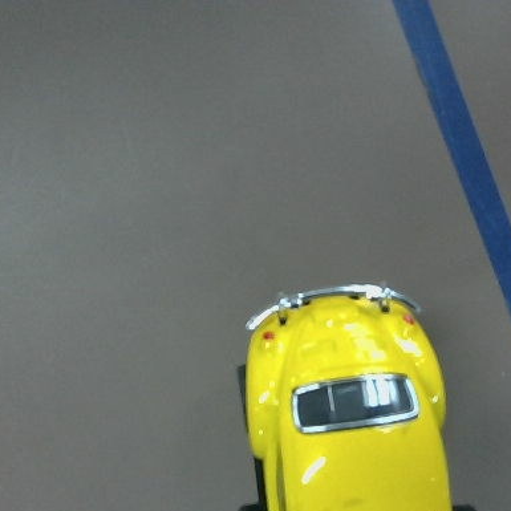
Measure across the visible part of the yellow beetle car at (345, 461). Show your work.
Physical size ≈ 4.0 cm
Endpoints: (263, 467), (445, 456)
Size in pixels = √((445 - 263)² + (467 - 456)²) = 182 px
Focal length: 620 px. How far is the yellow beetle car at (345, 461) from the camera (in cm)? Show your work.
Depth = focal length × physical size / size in pixels = 620 × 4.0 / 182 = 13.6 cm
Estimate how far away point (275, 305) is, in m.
0.185
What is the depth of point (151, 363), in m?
0.187
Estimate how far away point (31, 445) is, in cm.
18.6
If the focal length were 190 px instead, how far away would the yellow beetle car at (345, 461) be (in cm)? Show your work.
Depth = focal length × physical size / size in pixels = 190 × 4.0 / 182 = 4.2 cm
